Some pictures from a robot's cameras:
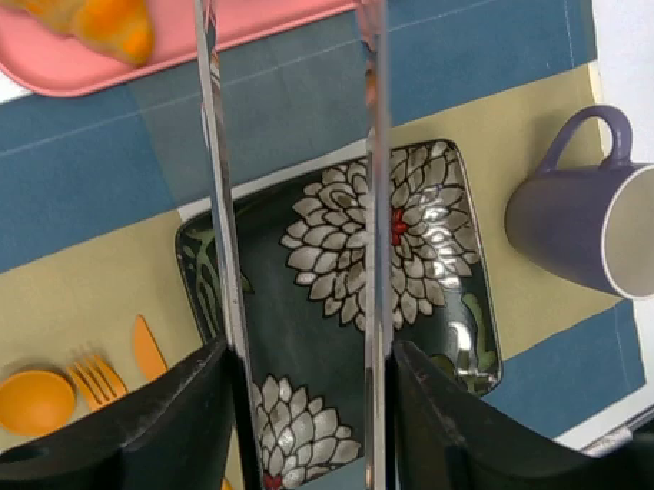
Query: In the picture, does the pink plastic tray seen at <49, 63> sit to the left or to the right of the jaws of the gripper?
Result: left
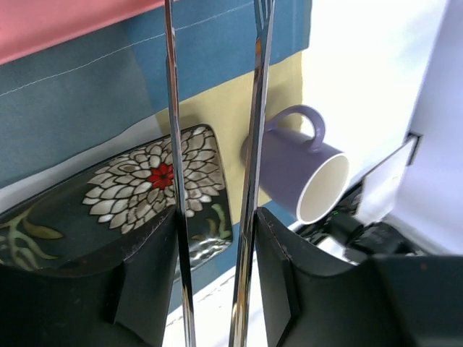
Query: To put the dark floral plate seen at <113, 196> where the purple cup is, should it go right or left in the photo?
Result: right
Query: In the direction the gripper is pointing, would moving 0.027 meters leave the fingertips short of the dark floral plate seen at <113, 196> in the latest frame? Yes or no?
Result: yes
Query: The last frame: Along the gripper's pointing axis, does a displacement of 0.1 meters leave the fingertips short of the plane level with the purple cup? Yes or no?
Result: no
